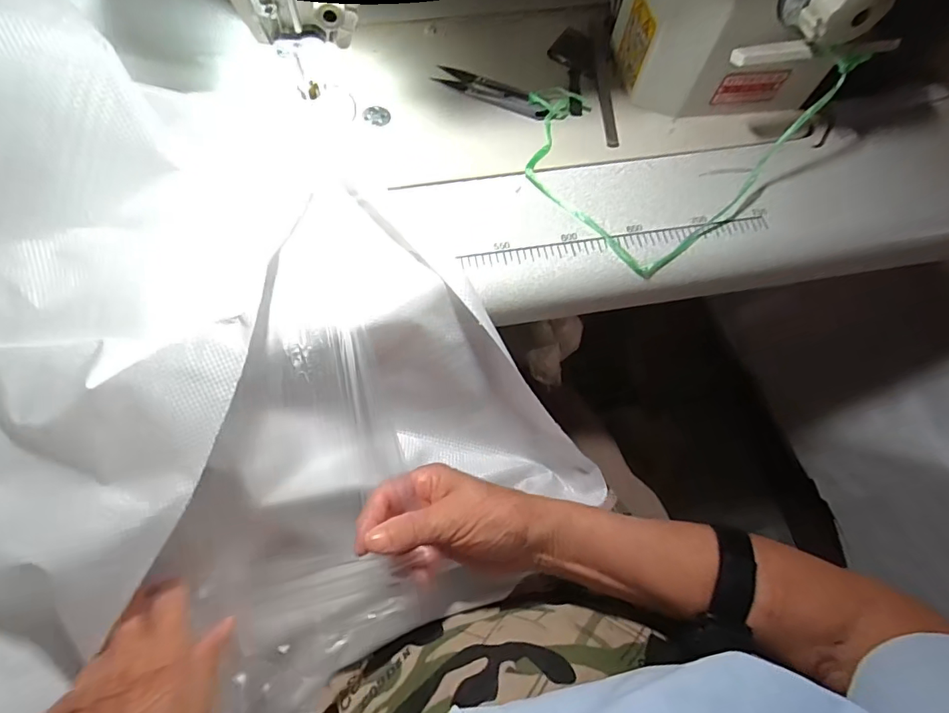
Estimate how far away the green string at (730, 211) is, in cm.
35.7
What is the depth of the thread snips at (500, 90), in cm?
40.3
